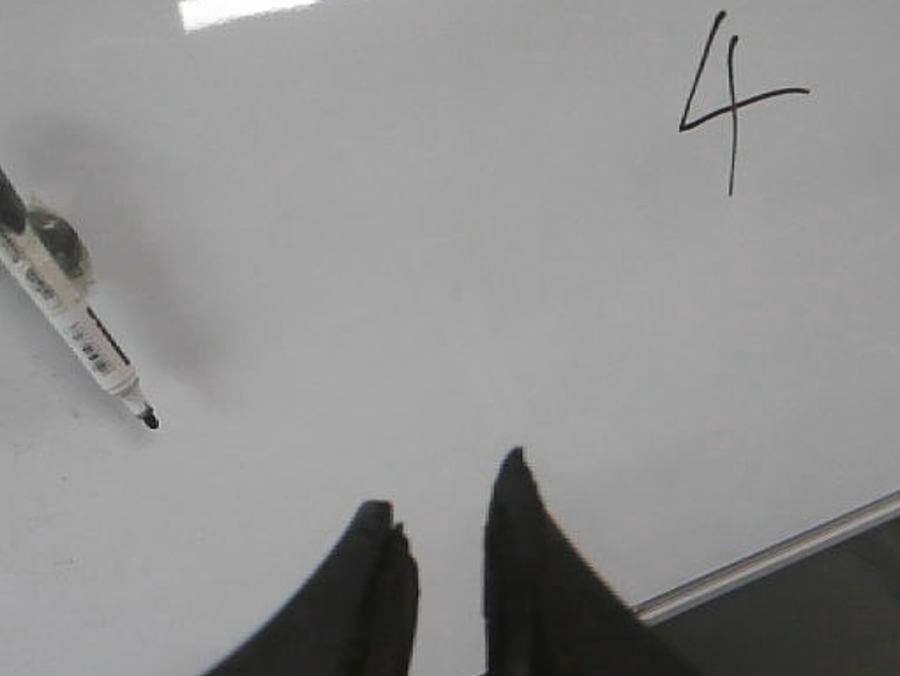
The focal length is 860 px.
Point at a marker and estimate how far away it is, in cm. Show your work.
Position in the image: (34, 242)
Endpoints: (25, 290), (81, 244)
Size in pixels = sqrt((81 - 25)**2 + (290 - 244)**2) = 72 px
Physical size ~ 2.8 cm
Depth = focal length * physical size / size in pixels = 860 * 2.8 / 72 = 33.4 cm
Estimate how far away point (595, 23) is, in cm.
38.4
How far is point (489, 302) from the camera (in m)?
0.412
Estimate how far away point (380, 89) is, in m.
0.363
